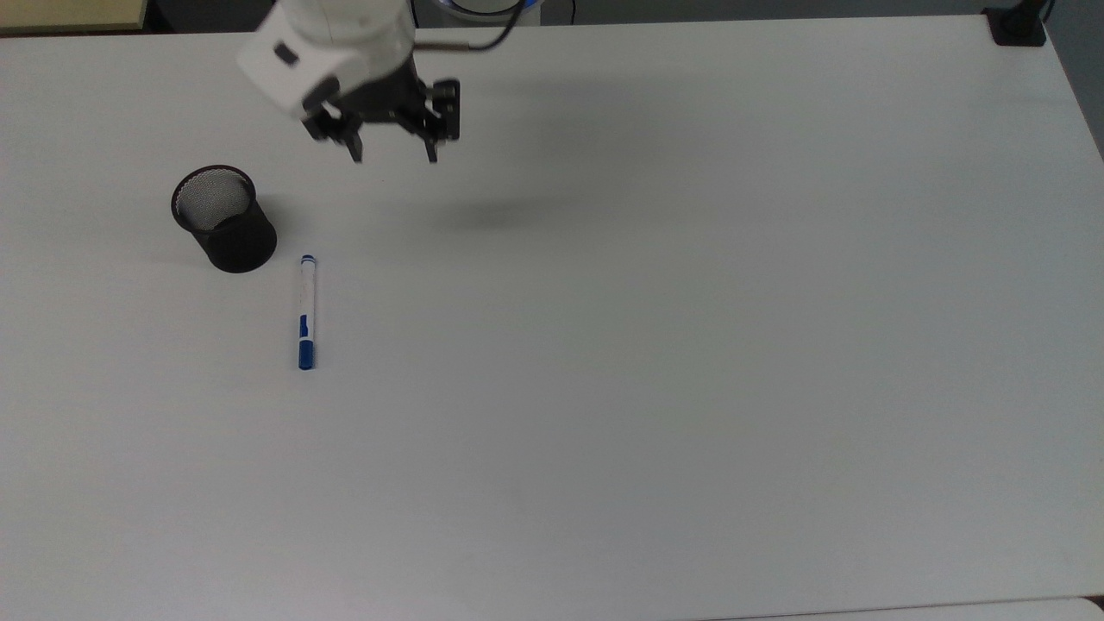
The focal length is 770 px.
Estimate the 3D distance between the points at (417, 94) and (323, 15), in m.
0.14
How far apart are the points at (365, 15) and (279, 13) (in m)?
0.07
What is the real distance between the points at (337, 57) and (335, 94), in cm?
8.0
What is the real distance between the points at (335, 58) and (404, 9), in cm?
6.1
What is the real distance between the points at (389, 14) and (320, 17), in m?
0.05
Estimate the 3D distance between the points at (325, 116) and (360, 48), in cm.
17.6
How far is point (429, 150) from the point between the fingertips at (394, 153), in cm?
4.5
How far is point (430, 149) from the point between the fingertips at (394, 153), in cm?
4.7
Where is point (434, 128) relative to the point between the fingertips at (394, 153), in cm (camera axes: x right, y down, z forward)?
4.6, -1.2, -4.8
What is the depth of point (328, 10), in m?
0.50
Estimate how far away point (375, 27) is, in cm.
51.9
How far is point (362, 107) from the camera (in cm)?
60.5
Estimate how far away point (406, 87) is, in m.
0.61
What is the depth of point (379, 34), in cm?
52.7
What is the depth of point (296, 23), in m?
0.52
